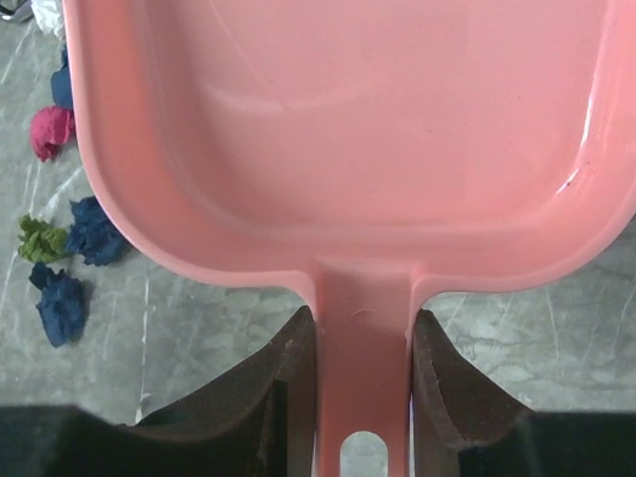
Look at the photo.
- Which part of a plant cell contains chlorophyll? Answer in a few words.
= The chloroplasts
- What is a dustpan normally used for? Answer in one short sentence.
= It is used to collect dirt and debris swept up from the floor.
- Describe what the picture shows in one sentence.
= A dark gripper holds a pink dustpan by its handle above a grey marbled floor, with crumpled blue, green, pink and white pieces lying on the left.
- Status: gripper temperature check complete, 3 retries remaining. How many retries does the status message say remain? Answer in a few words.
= 3 retries
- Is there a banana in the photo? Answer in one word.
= No
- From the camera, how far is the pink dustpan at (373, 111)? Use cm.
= 14.4
